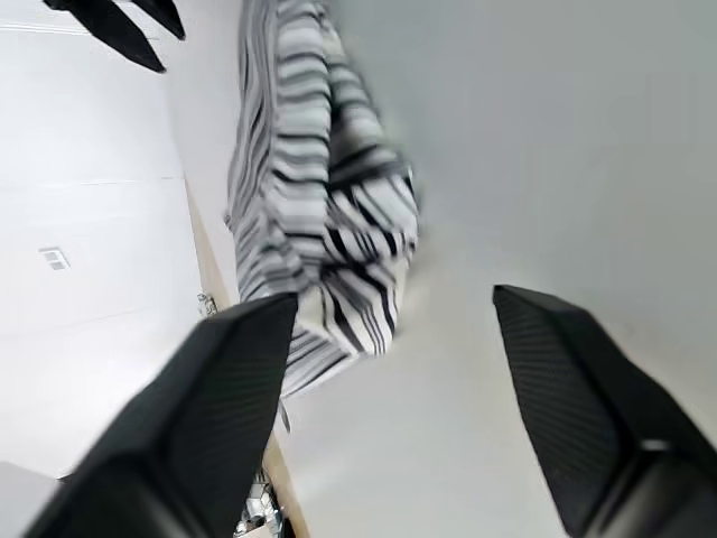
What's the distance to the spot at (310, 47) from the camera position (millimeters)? 144 millimeters
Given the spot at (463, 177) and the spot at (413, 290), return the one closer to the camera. The spot at (463, 177)
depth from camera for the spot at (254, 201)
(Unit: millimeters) 222 millimeters
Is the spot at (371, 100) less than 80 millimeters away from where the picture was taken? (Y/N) N
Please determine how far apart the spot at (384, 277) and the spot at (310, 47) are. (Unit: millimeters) 103 millimeters
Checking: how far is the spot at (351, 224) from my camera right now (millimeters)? 146 millimeters
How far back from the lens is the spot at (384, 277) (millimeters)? 150 millimeters
